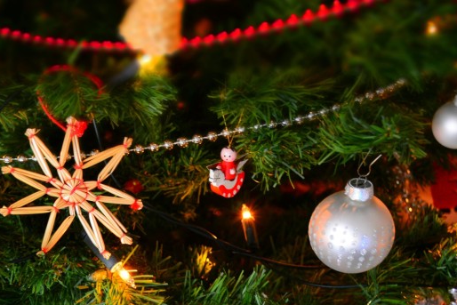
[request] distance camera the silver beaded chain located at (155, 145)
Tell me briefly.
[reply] Depth: 24.1 inches.
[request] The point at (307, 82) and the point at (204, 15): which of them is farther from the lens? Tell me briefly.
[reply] The point at (307, 82) is more distant.
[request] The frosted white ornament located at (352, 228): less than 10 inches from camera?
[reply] No
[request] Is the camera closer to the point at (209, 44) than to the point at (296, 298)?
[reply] Yes
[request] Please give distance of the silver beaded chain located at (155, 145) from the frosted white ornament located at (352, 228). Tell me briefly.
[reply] My estimate is 6.1 inches.
